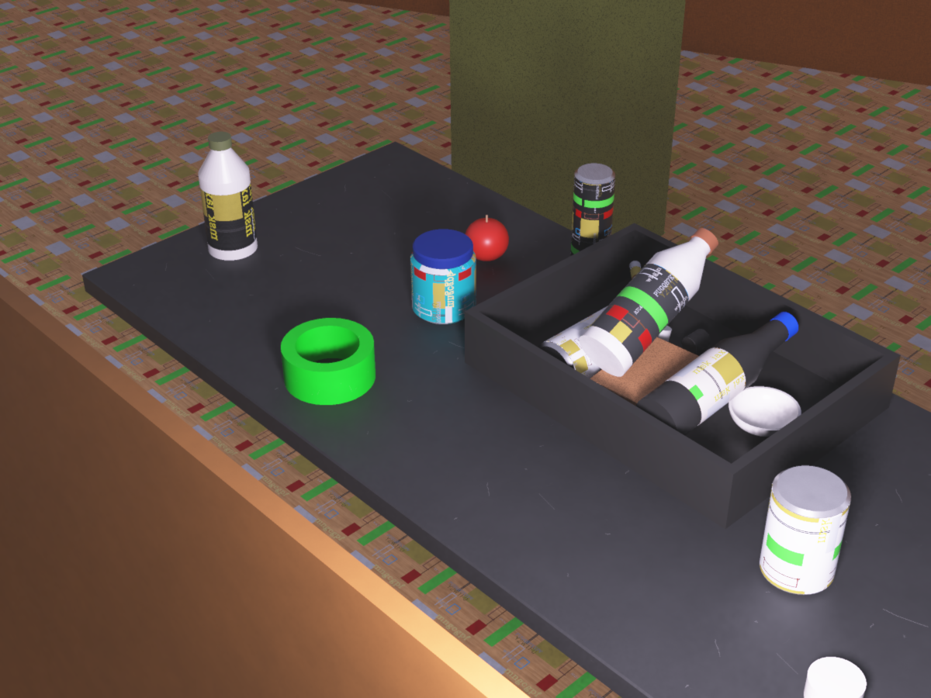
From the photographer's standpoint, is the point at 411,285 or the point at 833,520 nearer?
the point at 833,520

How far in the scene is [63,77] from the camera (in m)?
4.55

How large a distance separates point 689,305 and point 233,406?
5.230 ft

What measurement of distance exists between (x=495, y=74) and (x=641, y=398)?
2081mm

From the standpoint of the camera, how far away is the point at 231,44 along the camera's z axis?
15.626ft

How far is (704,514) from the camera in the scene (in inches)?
56.80

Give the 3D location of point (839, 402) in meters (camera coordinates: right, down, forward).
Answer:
(0.405, 0.058, 1.487)

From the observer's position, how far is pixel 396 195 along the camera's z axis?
2.00m

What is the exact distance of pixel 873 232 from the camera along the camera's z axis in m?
3.72

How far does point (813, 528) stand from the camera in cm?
129.5

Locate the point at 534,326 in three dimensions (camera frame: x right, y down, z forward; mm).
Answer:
(87, -29, 1714)

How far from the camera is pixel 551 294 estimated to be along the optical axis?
1708 millimetres

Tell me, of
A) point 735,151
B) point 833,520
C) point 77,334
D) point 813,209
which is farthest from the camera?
point 735,151

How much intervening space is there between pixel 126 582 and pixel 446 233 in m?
0.61

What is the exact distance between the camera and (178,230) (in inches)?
147.42

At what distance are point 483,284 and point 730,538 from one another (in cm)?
54.3

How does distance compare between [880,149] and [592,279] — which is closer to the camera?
[592,279]
